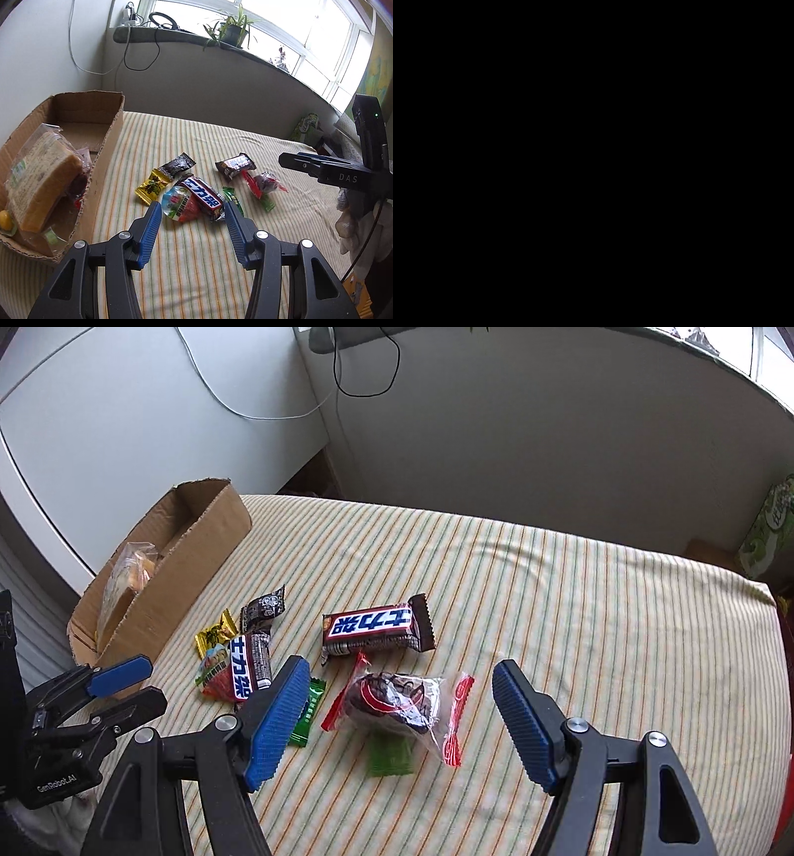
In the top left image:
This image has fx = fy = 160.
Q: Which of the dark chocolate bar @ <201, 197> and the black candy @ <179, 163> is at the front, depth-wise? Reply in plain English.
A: It looks like the dark chocolate bar is nearer.
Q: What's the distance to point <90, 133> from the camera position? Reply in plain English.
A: About 22.4 centimetres from the camera.
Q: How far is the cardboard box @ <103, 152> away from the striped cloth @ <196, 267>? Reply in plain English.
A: Just about 15.5 centimetres.
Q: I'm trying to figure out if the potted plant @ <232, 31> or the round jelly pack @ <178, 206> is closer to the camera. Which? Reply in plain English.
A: Going with the round jelly pack.
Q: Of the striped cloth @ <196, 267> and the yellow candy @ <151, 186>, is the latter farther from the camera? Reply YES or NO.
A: YES
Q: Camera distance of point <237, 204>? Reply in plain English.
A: Maybe 20.7 centimetres.
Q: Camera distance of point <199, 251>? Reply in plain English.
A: Looks like 15.1 centimetres.
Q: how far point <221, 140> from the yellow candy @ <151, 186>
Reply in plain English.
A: Around 18.0 centimetres, point to point.
